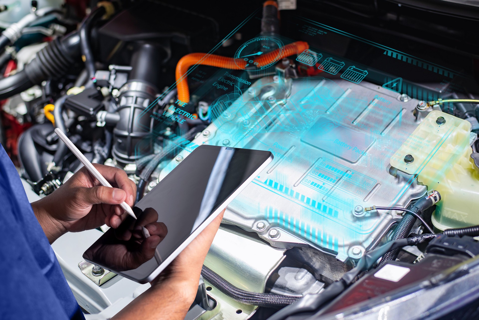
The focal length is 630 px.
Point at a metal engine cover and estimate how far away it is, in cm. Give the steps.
Location: (316, 160)
Edge pixels: (211, 124), (420, 195)
Size in pixels = sqrt((420 - 211)**2 + (195 - 124)**2) = 221 px
True size ~ 35.1 cm
Depth = focal length * true size / size in pixels = 630 * 35.1 / 221 = 100.1 cm
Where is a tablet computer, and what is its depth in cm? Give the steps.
Location: (177, 211)
Edge pixels: (105, 268), (260, 150)
Size in pixels = sqrt((260 - 105)**2 + (268 - 150)**2) = 195 px
True size ~ 28.0 cm
Depth = focal length * true size / size in pixels = 630 * 28.0 / 195 = 90.5 cm
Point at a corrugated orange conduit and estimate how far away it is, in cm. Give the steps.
Location: (226, 64)
Edge pixels: (176, 76), (308, 45)
Size in pixels = sqrt((308 - 176)**2 + (76 - 45)**2) = 136 px
True size ~ 25.6 cm
Depth = focal length * true size / size in pixels = 630 * 25.6 / 136 = 118.6 cm
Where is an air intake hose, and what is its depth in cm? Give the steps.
Location: (137, 105)
Edge pixels: (126, 163), (149, 44)
Size in pixels = sqrt((149 - 126)**2 + (163 - 44)**2) = 121 px
True size ~ 23.6 cm
Depth = focal length * true size / size in pixels = 630 * 23.6 / 121 = 122.9 cm
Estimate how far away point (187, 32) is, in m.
1.303
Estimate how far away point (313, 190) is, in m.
0.958
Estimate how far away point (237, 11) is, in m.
1.301
